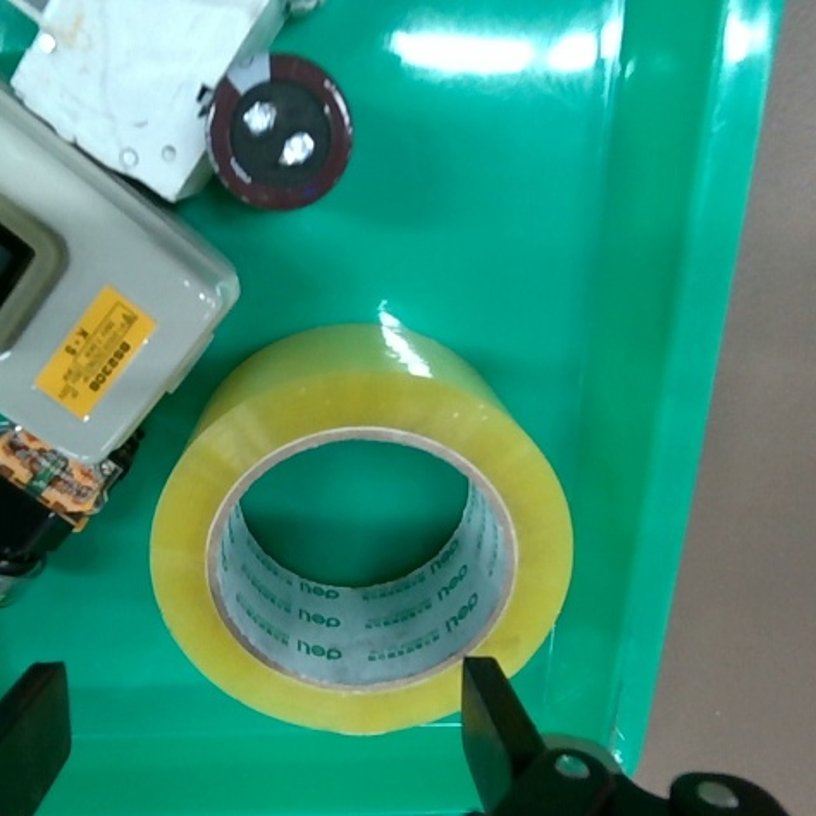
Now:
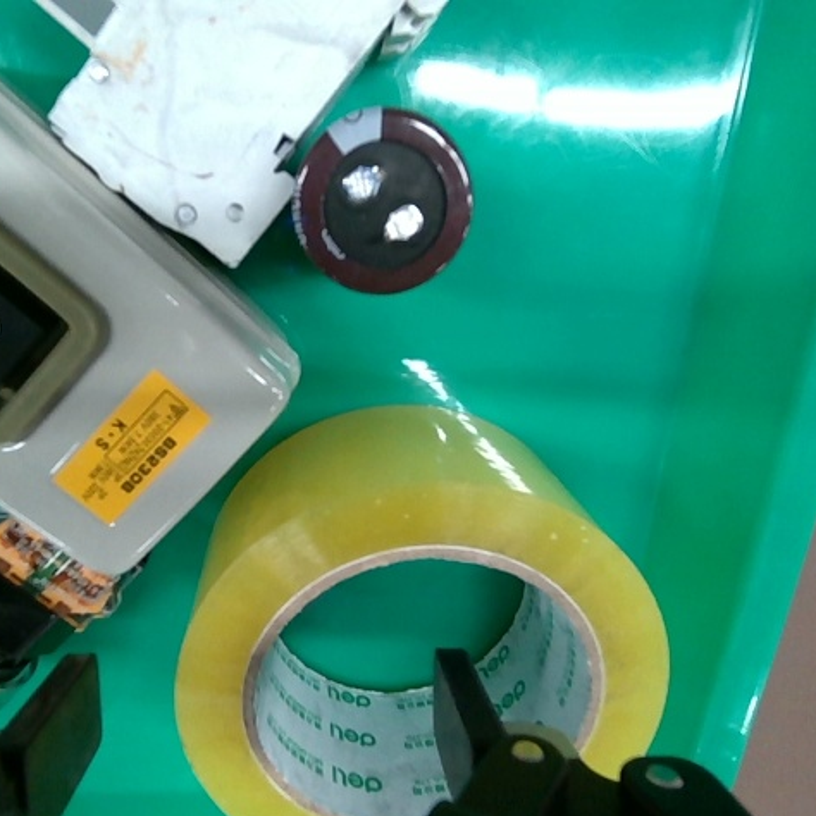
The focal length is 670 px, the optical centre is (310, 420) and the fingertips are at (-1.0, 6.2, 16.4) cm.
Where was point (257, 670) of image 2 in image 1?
[219, 547]
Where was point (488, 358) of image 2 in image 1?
[418, 279]
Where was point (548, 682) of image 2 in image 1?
[482, 560]
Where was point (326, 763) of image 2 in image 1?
[292, 637]
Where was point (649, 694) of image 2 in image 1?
[557, 557]
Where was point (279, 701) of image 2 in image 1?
[250, 586]
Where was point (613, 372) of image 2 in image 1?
[531, 282]
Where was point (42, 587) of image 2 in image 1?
[40, 489]
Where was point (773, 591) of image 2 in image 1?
[677, 467]
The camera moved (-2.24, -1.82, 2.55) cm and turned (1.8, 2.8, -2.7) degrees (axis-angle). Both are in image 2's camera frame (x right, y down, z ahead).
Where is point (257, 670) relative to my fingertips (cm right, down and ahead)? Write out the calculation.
Same point in image 1: (219, 547)
Lens distortion: small
Corrected for the turn = (219, 547) rotated by (-1.8, -2.8, 2.7) degrees = (178, 565)
Parallax in y = 565 - 670 = -105 px
Pixels from centre = 565 - 420 = 145 px
Depth = (focal length * move down - pixels from centre * move ahead) / parallax = (670 * (-1.82) - 145 * 2.55) / (-105) = (-1219.4 - 369.75) / (-105) = -1589.15 / (-105) = 15.1 cm
Right of the camera = (x - centre x) * depth / focal length = (257 - 310) * 15.1 / 670 = -1.2 cm
Down from the camera = (y - centre y) * depth / focal length = (670 - 420) * 15.1 / 670 = 5.6 cm
Offset = (right, down, depth) - fingertips = (-1.2, 5.6, 15.1) - (-1.0, 6.2, 16.4) = (-0.2, -0.6, -1.3) cm
Between the fingers? yes
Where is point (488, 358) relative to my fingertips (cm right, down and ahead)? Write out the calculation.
Same point in image 1: (418, 279)
Lens distortion: small
Corrected for the turn = (418, 279) rotated by (-1.8, -2.8, 2.7) degrees = (390, 306)
Parallax in x = 390 - 488 = -98 px
Pixels from centre = 390 - 310 = 80 px
Depth = (focal length * move right - pixels from centre * move ahead) / parallax = (670 * (-2.24) - 80 * 2.55) / (-98) = (-1500.8 - 204) / (-98) = -1704.8 / (-98) = 17.4 cm
Right of the camera = (x - centre x) * depth / focal length = (488 - 310) * 17.4 / 670 = 4.6 cm
Down from the camera = (y - centre y) * depth / focal length = (358 - 420) * 17.4 / 670 = -1.6 cm
Offset = (right, down, depth) - fingertips = (4.6, -1.6, 17.4) - (-1.0, 6.2, 16.4) = (5.6, -7.8, 1.0) cm
Between the fingers? no
